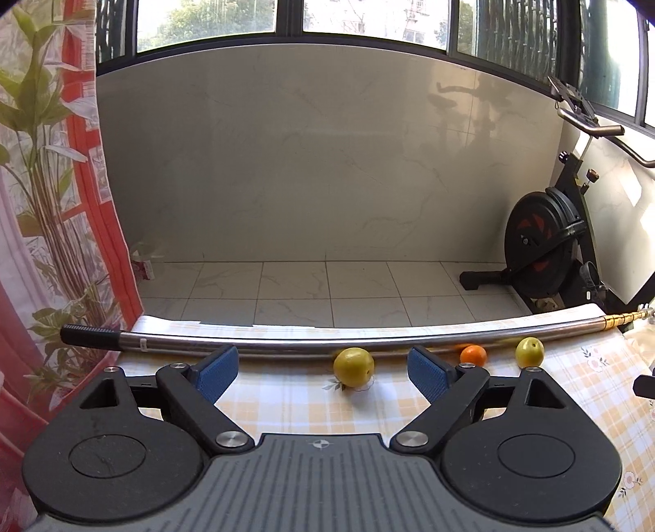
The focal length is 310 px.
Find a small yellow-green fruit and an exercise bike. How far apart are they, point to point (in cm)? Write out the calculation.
Small yellow-green fruit: pixel (353, 366), depth ≈ 33.9 cm
Exercise bike: pixel (548, 250), depth ≈ 99.5 cm
Difference across the image ≈ 90.3 cm
Depth difference = 99.5 − 33.9 = 65.6 cm
Straight-line distance = √(difference across the image² + depth difference²) = √(90.3² + 65.6²) = 111.6 cm
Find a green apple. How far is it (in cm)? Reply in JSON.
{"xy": [529, 351], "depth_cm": 35.2}
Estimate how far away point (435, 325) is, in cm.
115.5
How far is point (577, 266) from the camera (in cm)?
87.8
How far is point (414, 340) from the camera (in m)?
0.393
